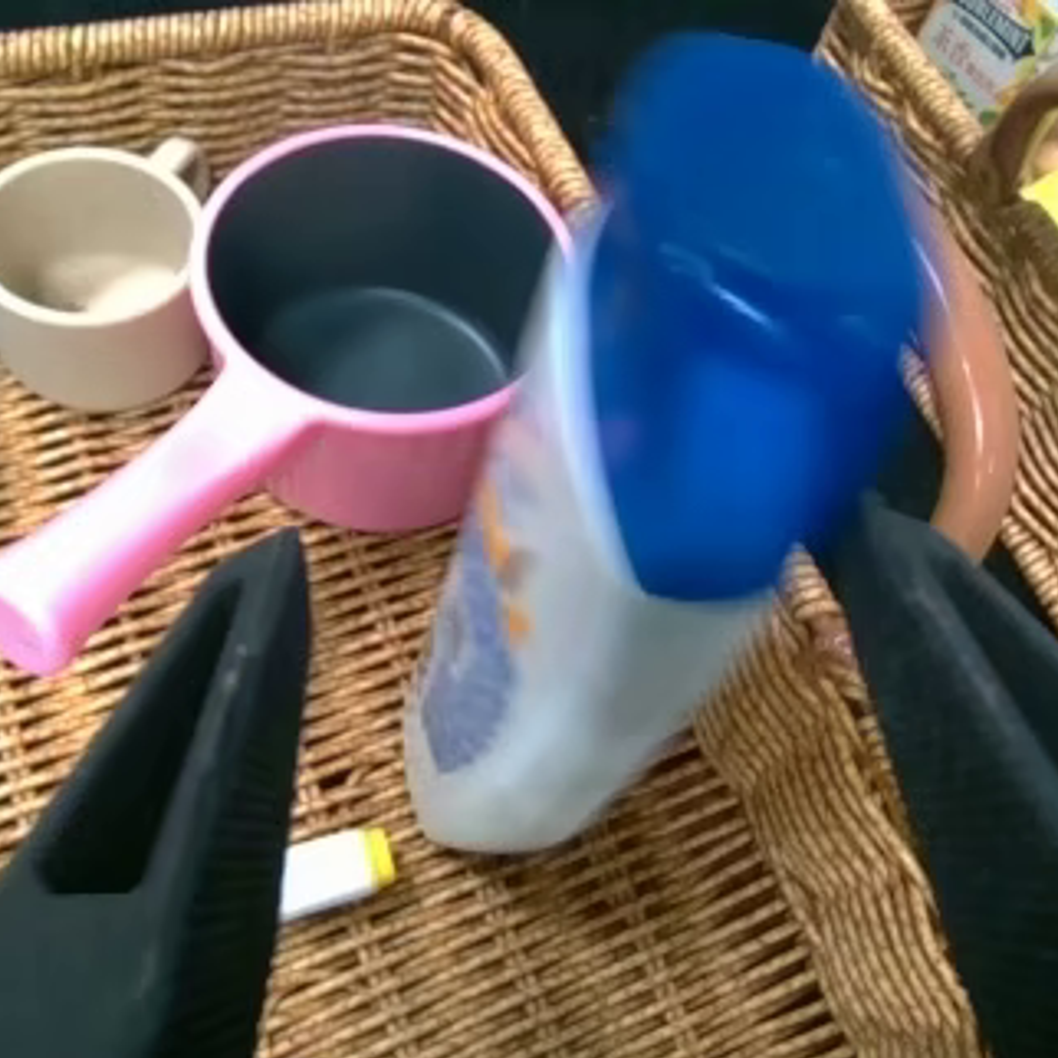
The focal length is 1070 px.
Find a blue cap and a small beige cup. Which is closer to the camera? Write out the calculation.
Blue cap: at (754, 264), depth ≈ 9.1 cm
Small beige cup: at (83, 218), depth ≈ 26.7 cm
Compare the depths: 9.1 < 26.7
Closer: blue cap
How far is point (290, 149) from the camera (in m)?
0.25
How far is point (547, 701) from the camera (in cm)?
14.5
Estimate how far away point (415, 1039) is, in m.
0.22
